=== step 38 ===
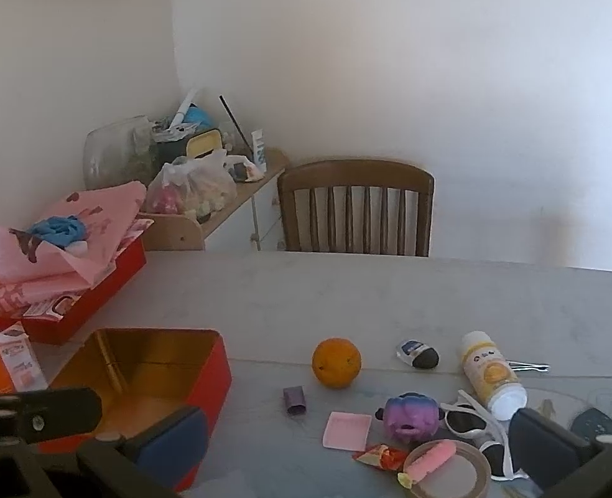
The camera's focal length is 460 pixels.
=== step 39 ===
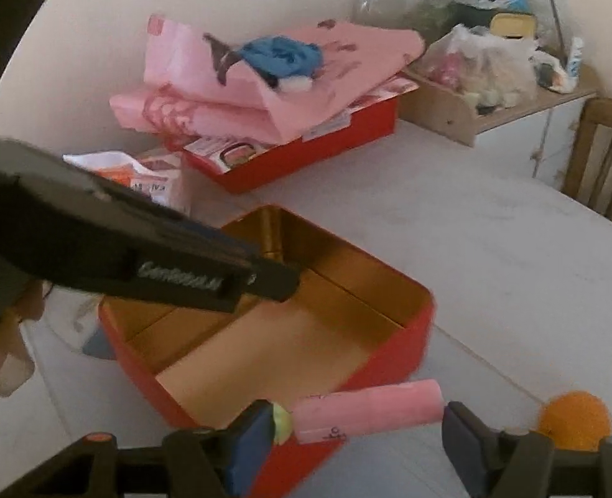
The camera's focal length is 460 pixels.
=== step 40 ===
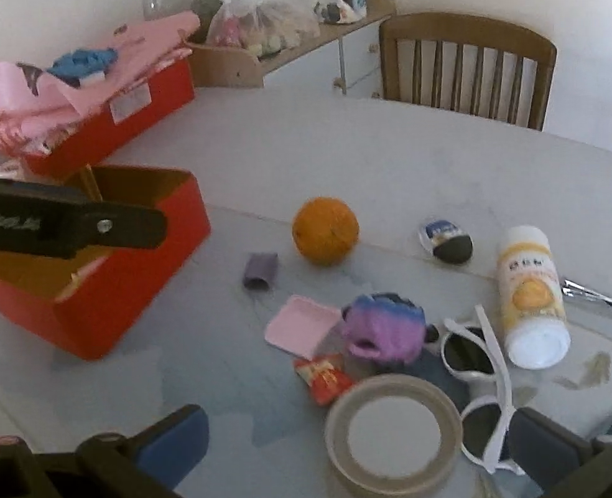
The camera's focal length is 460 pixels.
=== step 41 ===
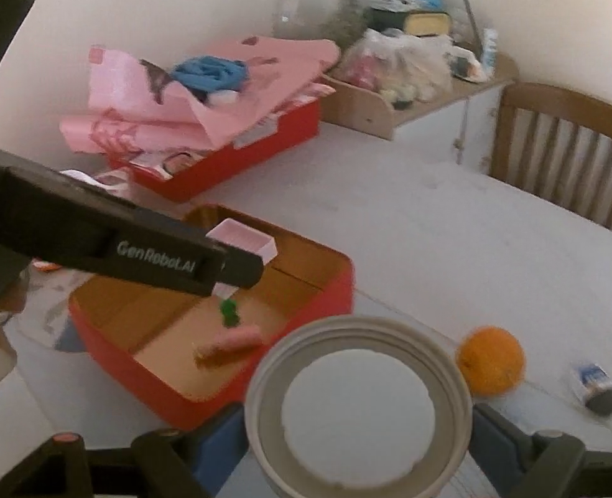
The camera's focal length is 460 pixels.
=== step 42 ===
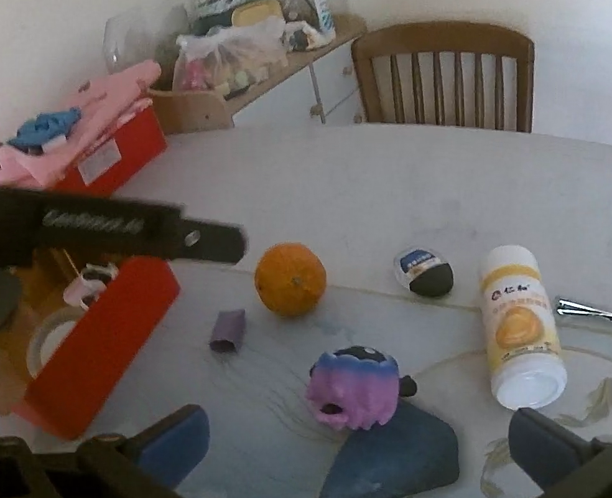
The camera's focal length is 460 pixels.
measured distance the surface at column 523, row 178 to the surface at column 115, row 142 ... 0.6m
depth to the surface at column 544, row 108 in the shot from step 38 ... 1.2m
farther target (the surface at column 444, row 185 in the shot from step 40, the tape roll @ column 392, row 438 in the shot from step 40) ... the surface at column 444, row 185 in the shot from step 40
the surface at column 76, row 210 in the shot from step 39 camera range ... 0.1m
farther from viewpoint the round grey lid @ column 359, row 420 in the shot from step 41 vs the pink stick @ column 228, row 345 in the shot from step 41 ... the pink stick
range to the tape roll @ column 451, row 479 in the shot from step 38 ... 0.3m
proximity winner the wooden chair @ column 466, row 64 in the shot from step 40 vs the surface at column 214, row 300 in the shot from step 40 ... the surface at column 214, row 300 in the shot from step 40
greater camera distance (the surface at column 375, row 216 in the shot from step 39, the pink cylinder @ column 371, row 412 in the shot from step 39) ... the surface at column 375, row 216 in the shot from step 39
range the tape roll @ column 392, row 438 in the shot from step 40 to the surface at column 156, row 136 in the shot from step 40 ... 0.6m
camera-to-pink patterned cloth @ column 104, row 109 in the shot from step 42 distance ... 0.6m
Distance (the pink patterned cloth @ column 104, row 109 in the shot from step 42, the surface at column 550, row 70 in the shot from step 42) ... 1.0m
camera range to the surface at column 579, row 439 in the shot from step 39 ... 0.2m
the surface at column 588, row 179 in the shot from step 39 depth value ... 1.0m
